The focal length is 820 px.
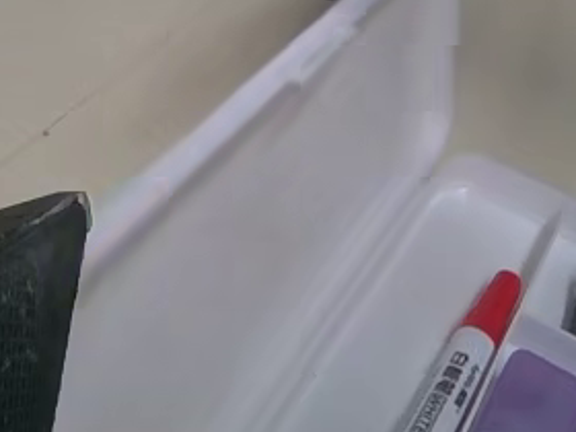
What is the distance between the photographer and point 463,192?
1.004ft

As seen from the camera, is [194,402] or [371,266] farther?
[371,266]

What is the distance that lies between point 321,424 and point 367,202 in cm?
8.2

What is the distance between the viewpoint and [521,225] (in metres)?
0.300

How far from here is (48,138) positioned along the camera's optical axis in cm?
30.5

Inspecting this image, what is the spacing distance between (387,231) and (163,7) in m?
0.166

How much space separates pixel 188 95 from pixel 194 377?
0.153 m

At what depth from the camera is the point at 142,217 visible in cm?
17.4

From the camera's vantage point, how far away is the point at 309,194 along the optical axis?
24.6 cm

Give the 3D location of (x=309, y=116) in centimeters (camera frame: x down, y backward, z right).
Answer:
(-2.9, -23.1, 0.6)

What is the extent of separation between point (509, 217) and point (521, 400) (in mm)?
84

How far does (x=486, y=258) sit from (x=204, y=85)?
0.137m

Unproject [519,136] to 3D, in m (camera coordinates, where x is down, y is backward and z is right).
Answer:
(-0.034, -0.343, 0.098)

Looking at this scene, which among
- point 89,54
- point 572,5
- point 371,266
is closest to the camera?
point 371,266

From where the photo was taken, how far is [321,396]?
24.0 centimetres

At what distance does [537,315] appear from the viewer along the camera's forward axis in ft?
0.898

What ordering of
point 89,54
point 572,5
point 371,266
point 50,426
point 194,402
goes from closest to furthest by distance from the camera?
point 50,426, point 194,402, point 371,266, point 89,54, point 572,5

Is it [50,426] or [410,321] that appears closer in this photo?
[50,426]

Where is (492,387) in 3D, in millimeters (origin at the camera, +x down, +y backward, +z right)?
(50, -243, 60)

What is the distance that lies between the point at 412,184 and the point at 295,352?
8.8 cm

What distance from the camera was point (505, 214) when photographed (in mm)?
302

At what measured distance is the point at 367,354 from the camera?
25.2cm

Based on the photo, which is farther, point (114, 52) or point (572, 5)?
point (572, 5)
